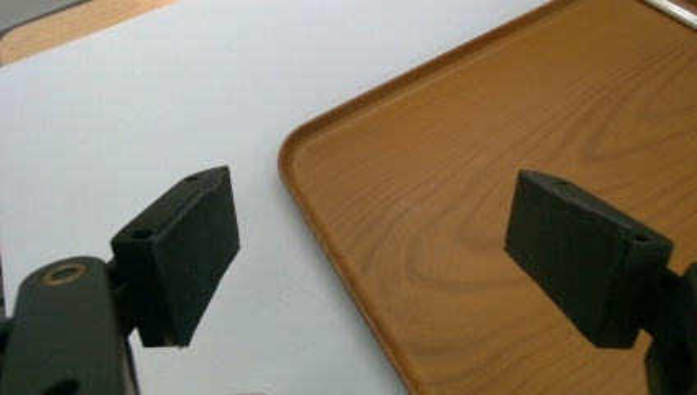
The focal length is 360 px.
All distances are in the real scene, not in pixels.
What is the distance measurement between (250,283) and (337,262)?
0.055 meters

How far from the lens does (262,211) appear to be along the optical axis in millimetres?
239

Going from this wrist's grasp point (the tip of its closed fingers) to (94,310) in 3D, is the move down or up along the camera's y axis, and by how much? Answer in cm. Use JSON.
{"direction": "down", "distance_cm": 1.6}

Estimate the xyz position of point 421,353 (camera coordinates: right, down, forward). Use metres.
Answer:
(0.039, 0.083, 0.190)

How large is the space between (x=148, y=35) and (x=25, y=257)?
217mm

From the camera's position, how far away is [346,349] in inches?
7.71

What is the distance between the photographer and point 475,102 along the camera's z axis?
0.267m

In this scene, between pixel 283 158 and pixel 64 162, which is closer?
pixel 283 158

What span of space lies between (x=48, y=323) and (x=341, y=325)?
0.530 feet

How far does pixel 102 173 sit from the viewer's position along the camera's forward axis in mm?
262

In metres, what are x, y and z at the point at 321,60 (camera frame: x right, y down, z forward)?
(-0.023, -0.117, 0.303)

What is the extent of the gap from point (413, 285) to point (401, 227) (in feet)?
0.120

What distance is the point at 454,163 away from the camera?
0.798 ft

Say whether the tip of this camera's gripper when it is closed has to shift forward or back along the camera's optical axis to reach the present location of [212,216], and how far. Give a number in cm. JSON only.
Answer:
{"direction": "back", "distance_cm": 2.1}

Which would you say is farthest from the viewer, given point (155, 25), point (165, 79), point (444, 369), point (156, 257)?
point (155, 25)

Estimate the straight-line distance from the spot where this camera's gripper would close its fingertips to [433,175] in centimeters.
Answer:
13.8

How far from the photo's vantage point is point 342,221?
0.752 feet

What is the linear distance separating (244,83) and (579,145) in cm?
25.7

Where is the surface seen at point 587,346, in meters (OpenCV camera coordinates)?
(0.126, 0.078, 0.186)

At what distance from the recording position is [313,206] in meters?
0.236

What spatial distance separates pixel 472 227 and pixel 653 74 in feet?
0.643

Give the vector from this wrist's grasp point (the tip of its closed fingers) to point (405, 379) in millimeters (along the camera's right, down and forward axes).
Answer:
(18, 88, 65)

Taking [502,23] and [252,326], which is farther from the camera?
[502,23]

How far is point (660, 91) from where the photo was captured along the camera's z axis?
26.0cm

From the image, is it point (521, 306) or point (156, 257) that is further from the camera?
point (521, 306)

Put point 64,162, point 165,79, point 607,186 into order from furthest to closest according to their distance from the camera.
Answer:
point 165,79
point 64,162
point 607,186

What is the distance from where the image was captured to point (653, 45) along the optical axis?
0.925ft
